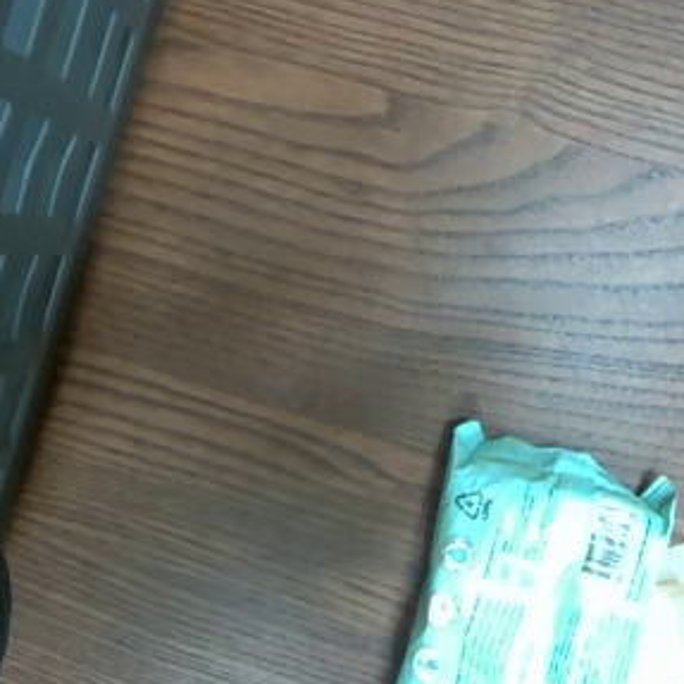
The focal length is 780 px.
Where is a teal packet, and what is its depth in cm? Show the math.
Pixel: (549, 542)
Edges: (430, 575), (640, 629)
Size in pixels = sqrt((640 - 430)**2 + (629 - 575)**2) = 217 px
Physical size ~ 7.2 cm
Distance = focal length * physical size / size in pixels = 780 * 7.2 / 217 = 25.9 cm
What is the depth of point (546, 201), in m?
0.28
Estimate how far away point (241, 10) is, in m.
0.28
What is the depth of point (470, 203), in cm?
28.0
